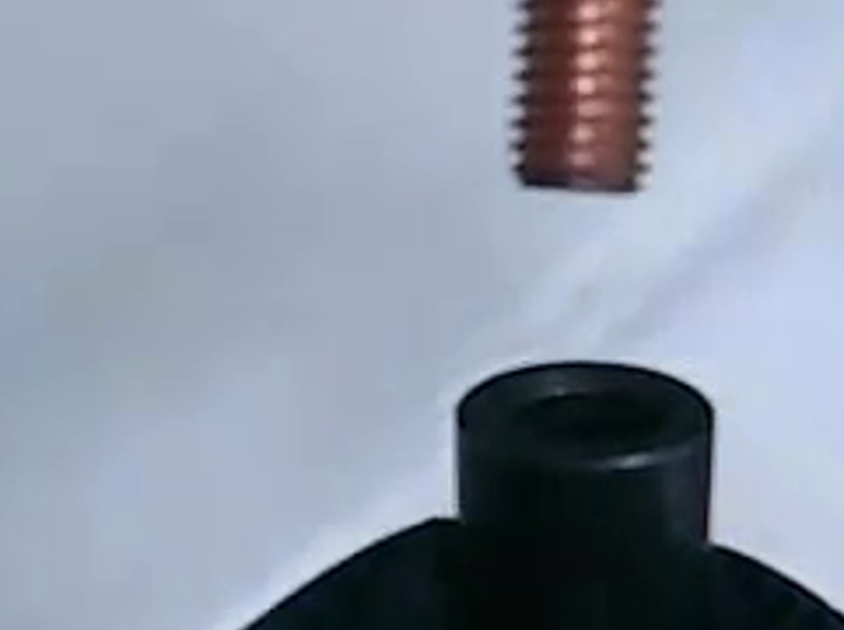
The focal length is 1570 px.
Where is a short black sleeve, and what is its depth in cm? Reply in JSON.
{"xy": [583, 621], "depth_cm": 13.0}
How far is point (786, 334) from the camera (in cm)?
42.3
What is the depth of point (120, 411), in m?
0.446
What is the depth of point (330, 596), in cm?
13.0
